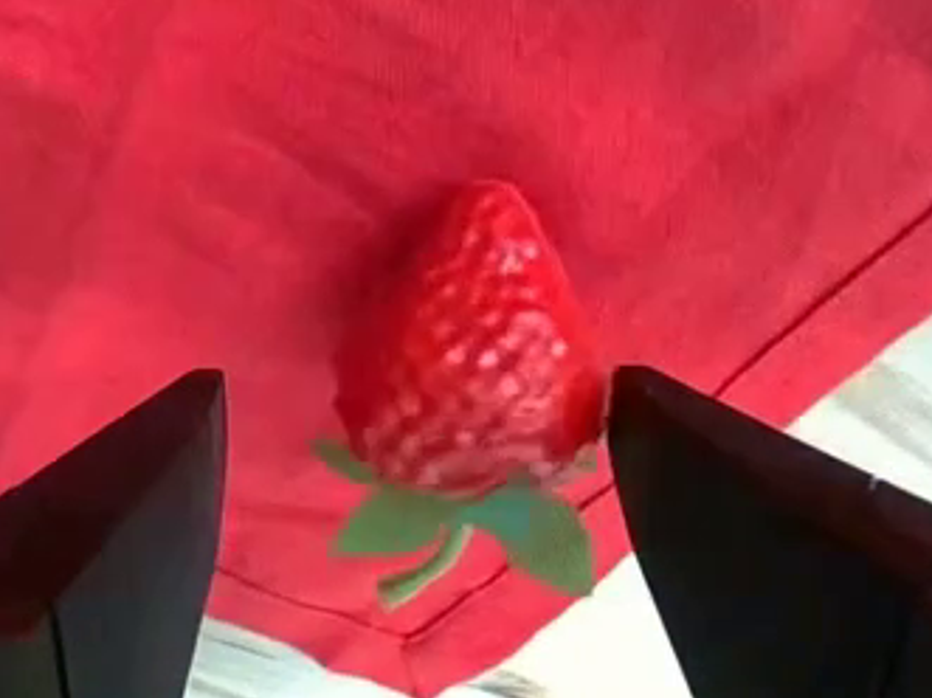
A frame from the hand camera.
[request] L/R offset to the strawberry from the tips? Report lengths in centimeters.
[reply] right 0.4 cm
